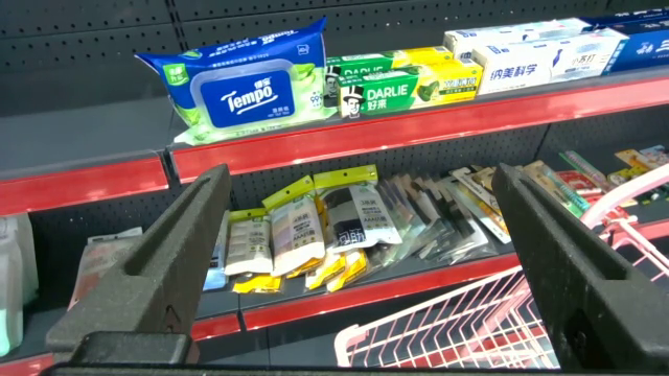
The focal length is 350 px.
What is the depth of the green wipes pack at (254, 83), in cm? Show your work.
Real span ≈ 16.1 cm
Edges: (171, 99), (323, 70)
Apparent span = √((323 - 171)² + (99 - 70)²) = 155 px
Depth = focal length · real span / apparent span = 350 · 16.1 / 155 = 36.4 cm
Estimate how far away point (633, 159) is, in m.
1.02
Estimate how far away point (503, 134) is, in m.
0.90
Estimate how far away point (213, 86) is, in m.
0.35
